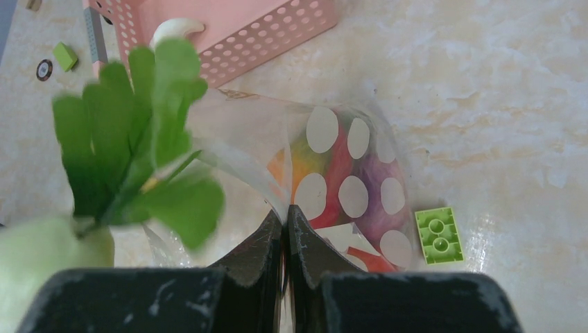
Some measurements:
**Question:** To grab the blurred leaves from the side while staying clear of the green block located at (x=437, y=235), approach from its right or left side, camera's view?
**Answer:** left

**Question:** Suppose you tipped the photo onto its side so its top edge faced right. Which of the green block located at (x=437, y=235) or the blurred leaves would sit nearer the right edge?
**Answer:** the blurred leaves

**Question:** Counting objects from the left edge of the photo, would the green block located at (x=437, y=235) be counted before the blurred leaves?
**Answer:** no

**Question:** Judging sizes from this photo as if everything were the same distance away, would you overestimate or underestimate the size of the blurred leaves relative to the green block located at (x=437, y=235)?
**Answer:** overestimate

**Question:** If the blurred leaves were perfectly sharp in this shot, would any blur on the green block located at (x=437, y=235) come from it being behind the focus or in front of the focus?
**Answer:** behind the focus

